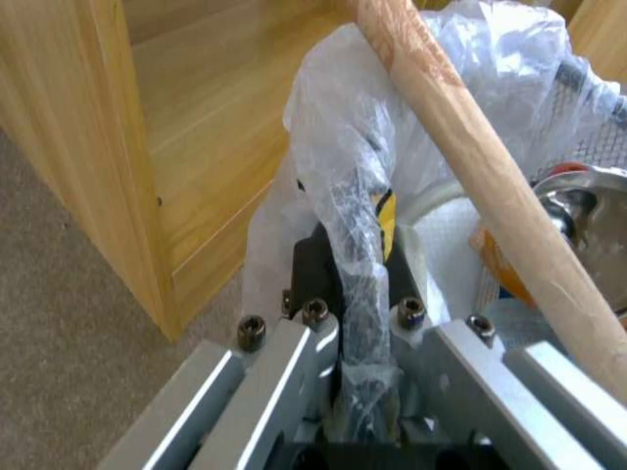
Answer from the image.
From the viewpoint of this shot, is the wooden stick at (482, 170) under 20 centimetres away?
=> Yes
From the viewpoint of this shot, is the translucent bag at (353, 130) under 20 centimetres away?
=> Yes
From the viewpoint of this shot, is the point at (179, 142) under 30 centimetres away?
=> No
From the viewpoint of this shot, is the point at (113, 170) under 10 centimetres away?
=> No
